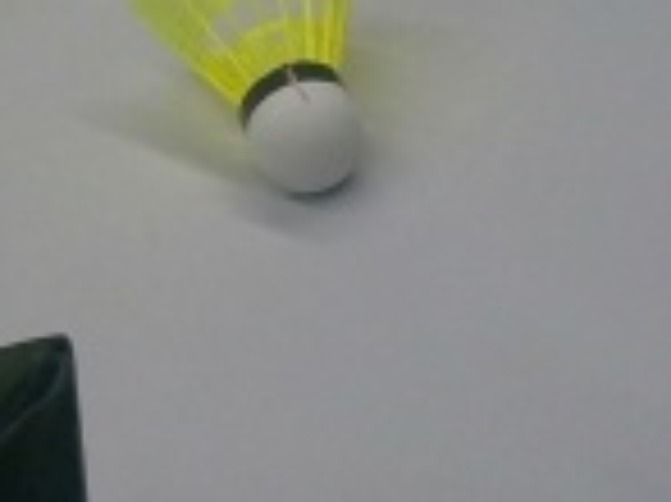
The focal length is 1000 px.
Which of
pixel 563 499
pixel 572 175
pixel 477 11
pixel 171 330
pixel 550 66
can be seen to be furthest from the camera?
pixel 477 11

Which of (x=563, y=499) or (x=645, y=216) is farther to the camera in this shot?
(x=645, y=216)

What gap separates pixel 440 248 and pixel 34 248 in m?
0.10

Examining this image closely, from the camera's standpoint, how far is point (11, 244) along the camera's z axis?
0.803ft

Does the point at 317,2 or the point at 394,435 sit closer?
the point at 394,435

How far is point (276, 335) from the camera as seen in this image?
0.681 ft

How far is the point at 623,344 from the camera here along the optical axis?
0.629ft

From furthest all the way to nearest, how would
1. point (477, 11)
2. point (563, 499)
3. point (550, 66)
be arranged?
point (477, 11) → point (550, 66) → point (563, 499)

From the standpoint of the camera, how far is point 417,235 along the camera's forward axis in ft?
0.74

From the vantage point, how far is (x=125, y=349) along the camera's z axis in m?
0.21

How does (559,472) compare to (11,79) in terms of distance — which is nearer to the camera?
(559,472)

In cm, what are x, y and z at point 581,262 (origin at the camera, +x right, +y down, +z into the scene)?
(5.3, 0.3, 21.1)

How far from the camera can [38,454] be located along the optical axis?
0.09 m

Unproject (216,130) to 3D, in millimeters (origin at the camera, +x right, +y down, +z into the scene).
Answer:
(-31, -32, 271)

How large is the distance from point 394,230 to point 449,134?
0.129ft

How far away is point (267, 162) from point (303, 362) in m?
0.06

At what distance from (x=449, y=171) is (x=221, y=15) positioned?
66 millimetres

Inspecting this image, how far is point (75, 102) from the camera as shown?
0.29 meters

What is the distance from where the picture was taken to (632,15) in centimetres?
28.6

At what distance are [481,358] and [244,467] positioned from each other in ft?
0.17

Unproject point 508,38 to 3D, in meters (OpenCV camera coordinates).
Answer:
(0.050, -0.060, 0.287)

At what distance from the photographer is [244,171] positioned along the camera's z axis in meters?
0.25

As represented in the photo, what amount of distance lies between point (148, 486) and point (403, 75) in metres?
0.14
